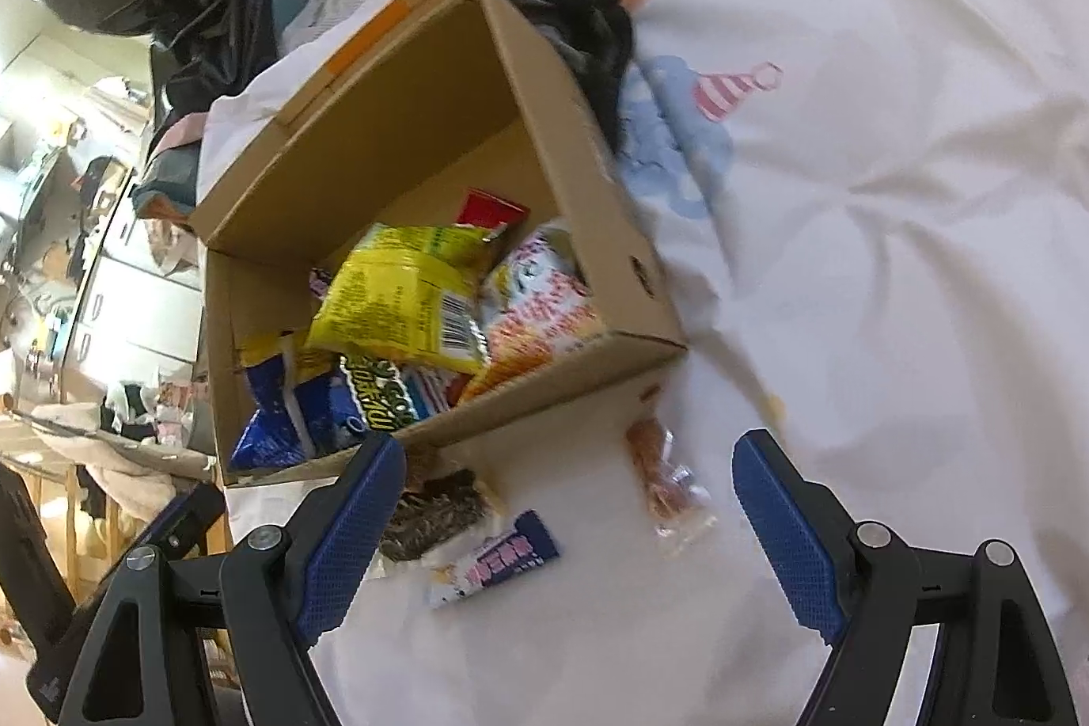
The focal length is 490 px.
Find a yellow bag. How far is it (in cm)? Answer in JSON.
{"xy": [400, 300], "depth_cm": 21.7}
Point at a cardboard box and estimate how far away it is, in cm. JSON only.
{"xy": [462, 104], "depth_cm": 26.6}
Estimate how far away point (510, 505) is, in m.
0.237
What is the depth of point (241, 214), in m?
0.278
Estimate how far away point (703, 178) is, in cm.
23.2
